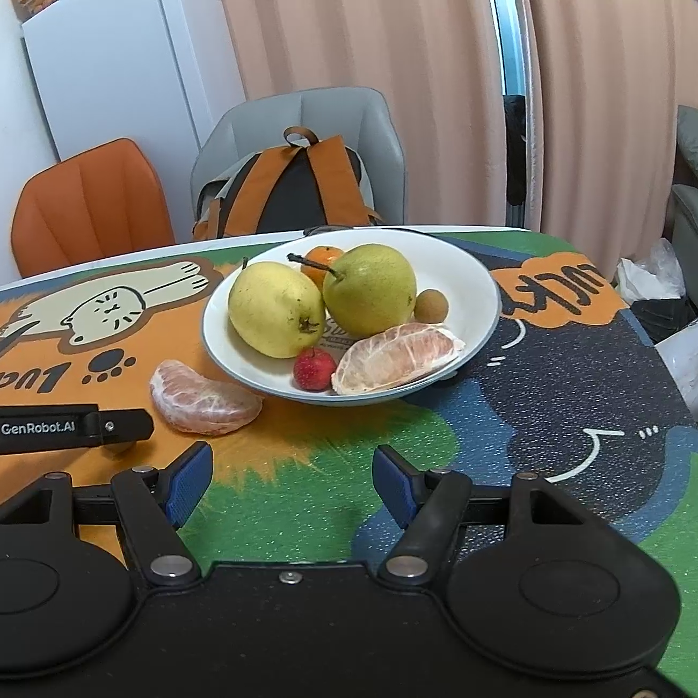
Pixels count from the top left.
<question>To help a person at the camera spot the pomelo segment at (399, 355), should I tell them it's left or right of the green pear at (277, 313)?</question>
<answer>right</answer>
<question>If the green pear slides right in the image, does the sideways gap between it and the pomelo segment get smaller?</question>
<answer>yes</answer>
